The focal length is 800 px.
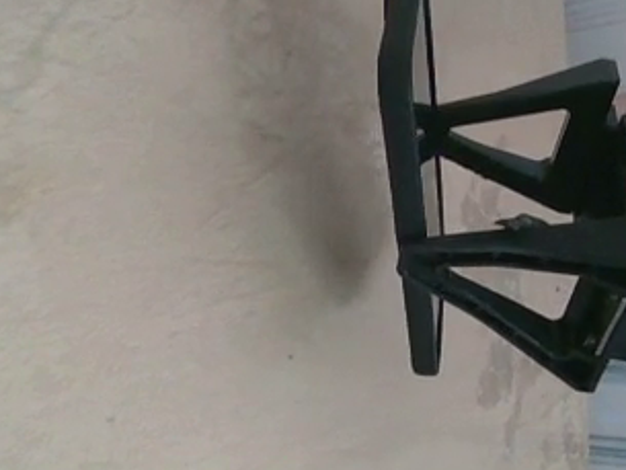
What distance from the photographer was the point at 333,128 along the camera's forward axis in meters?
0.353

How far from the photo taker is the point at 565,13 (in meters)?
0.714

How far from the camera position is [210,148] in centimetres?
28.4

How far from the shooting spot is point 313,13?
0.343 metres

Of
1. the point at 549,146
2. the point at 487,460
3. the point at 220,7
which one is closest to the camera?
the point at 220,7

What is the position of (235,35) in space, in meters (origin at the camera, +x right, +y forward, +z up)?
(-0.029, 0.299, 0.074)

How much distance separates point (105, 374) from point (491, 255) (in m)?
0.126

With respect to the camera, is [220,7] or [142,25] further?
[220,7]

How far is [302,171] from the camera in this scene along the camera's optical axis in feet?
1.086

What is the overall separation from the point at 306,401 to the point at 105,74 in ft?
0.507

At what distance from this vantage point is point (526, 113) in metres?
0.314

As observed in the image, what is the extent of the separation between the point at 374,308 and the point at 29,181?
0.638 feet

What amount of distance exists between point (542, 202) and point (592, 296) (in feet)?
0.297

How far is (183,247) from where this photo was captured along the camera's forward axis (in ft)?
0.883

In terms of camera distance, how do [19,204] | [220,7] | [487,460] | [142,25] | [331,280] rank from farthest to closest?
1. [487,460]
2. [331,280]
3. [220,7]
4. [142,25]
5. [19,204]

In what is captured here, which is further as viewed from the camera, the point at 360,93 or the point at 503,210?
the point at 503,210

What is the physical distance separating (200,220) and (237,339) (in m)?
0.047

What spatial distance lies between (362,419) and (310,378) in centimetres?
4.7

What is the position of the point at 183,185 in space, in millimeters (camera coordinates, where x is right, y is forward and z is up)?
(-44, 271, 17)

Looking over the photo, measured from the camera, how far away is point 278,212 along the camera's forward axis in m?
0.316

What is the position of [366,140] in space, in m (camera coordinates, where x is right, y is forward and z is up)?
(0.025, 0.375, 0.044)

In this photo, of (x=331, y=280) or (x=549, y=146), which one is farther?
(x=549, y=146)

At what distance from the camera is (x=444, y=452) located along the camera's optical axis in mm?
428
